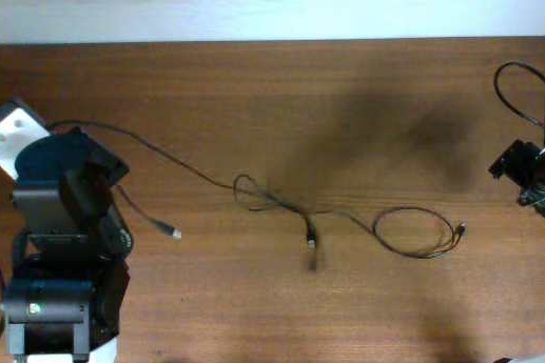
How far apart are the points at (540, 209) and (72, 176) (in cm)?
64.1
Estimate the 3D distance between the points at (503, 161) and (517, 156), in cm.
2.5
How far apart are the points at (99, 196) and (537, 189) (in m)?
0.587
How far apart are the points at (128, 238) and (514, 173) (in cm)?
55.7
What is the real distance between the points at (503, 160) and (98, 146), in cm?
58.0
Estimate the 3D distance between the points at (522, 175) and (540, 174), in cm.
5.9
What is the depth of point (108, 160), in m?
0.510
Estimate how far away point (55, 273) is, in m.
0.391
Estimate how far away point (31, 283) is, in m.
0.382
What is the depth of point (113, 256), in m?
0.413
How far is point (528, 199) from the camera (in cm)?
73.4
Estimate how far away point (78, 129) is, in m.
0.496
